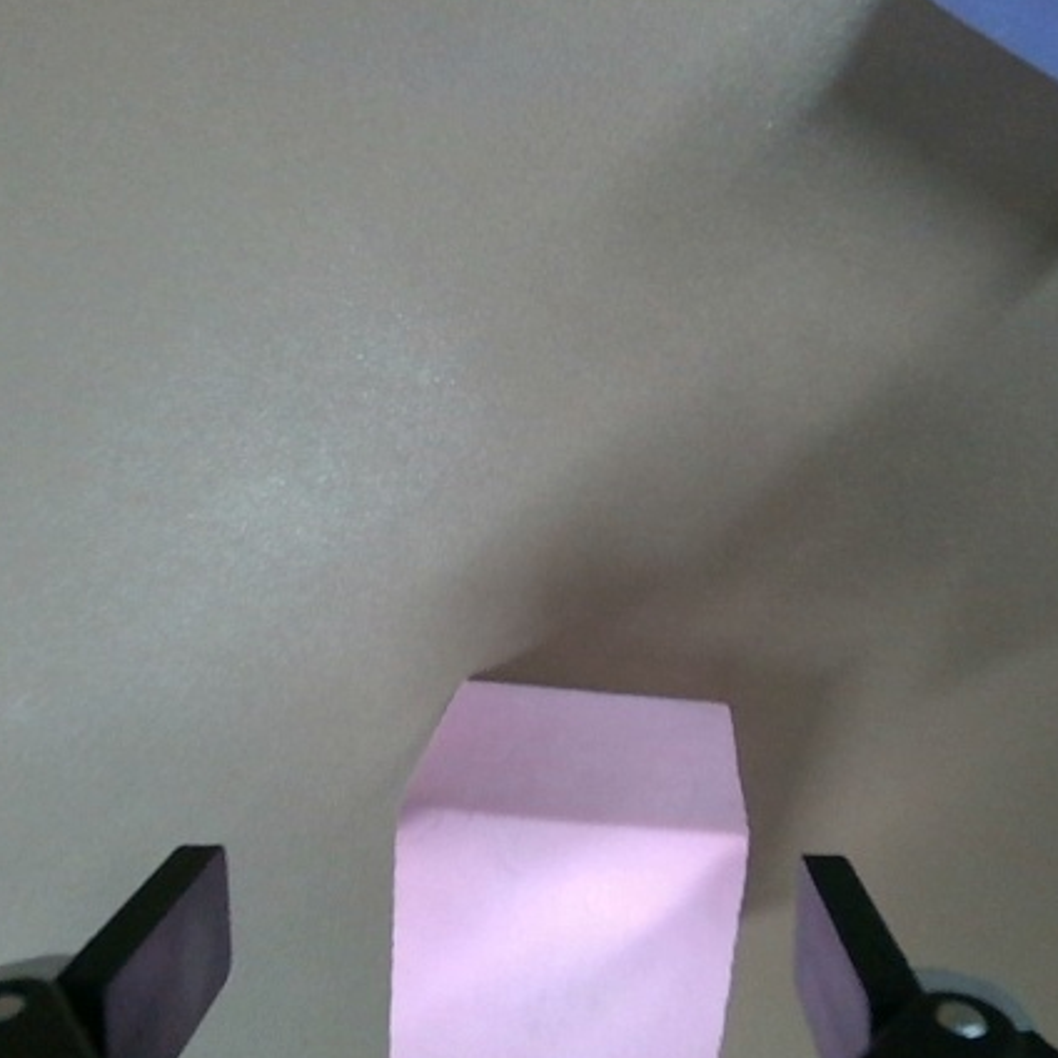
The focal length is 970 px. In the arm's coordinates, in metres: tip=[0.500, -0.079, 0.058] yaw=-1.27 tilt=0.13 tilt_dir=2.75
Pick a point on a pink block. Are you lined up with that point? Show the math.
Pink block: pixel (575, 832)
Spot straight below the gripper: (520, 876)
Error right in the image ≈ 0.010 m
Error up in the image ≈ 0.008 m
Image right, in the arm's axes = (cos(yaw), sin(yaw)) = (cos(-1.27), sin(-1.27)) = (0.296, -0.955)
Image up, in the arm's axes = (-sin(yaw), cos(yaw)) = (0.955, 0.296)
Move = error right * image right + error up * image up = 0.010 * (0.296, -0.955) + 0.008 * (0.955, 0.296) = (0.011, -0.007) m
New position = tip + move = (0.500, -0.079) + (0.011, -0.007) = (0.511, -0.086) m
Length of the move = sqrt(0.011^2 + (-0.007)^2) = 0.013 m
Lined up (within 0.02 m)? 0.013 < 0.02, so yes
